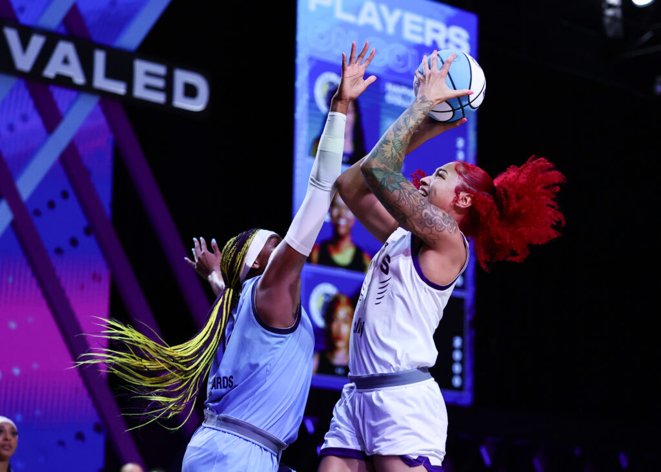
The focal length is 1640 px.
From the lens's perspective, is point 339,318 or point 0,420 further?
point 339,318

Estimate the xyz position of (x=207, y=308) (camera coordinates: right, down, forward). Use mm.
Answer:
(-948, 562, 12633)

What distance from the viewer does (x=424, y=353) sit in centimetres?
570

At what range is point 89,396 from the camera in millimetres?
11812

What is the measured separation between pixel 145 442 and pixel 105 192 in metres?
1.93

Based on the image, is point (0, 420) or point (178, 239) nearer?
point (0, 420)

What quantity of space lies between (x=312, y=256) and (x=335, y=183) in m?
6.20

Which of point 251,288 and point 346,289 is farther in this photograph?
point 346,289

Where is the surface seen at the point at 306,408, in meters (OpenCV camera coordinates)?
(-0.17, 1.27, 12.09)

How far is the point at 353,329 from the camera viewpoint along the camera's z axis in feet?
19.6

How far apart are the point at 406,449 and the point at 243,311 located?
889 mm

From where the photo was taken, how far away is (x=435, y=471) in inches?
216

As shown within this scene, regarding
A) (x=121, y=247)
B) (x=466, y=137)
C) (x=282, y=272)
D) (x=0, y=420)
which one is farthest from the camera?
(x=466, y=137)

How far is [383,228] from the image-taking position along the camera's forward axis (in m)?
6.59

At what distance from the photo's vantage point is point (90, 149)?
12.5m

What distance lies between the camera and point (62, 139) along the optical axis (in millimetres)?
12297

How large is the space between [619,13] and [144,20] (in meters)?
6.41

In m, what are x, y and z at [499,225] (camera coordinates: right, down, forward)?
(0.64, -0.04, 6.19)

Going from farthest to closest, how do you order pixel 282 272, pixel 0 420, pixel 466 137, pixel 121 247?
pixel 466 137 → pixel 121 247 → pixel 0 420 → pixel 282 272

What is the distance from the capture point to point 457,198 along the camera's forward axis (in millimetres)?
6160

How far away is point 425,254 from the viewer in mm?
5777

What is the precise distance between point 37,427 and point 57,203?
174 cm

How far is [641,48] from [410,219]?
542 inches
